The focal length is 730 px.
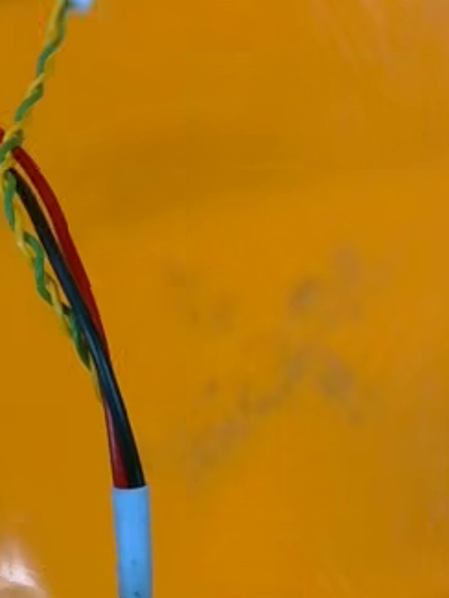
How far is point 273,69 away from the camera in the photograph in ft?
0.655

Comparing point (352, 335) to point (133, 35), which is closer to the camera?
point (133, 35)

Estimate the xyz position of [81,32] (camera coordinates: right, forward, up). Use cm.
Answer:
(-3.9, 19.2, 7.2)

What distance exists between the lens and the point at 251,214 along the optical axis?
21.1 cm

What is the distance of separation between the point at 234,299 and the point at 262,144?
0.150 ft

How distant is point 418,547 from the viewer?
0.249m

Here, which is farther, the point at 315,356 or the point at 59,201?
the point at 315,356

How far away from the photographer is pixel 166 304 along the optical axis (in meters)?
0.217

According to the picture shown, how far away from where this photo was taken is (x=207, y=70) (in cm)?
19.8

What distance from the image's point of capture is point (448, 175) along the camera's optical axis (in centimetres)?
21.3

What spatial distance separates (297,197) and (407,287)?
4.3 centimetres

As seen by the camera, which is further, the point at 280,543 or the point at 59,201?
the point at 280,543

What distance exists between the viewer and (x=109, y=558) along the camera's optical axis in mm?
240

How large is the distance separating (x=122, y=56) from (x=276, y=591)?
179 millimetres

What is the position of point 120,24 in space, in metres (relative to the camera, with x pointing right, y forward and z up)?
(-0.028, 0.192, 0.074)

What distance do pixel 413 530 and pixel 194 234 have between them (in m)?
0.123

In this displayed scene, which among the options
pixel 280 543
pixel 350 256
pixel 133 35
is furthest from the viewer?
pixel 280 543

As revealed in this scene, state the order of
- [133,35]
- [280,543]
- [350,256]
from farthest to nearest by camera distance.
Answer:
1. [280,543]
2. [350,256]
3. [133,35]

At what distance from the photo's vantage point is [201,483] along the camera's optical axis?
235 mm

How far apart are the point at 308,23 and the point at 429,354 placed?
0.104 m

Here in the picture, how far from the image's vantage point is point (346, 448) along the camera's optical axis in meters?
0.236

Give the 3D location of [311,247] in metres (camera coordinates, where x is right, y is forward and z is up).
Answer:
(0.025, 0.215, 0.015)

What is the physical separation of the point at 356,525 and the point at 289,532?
22 millimetres
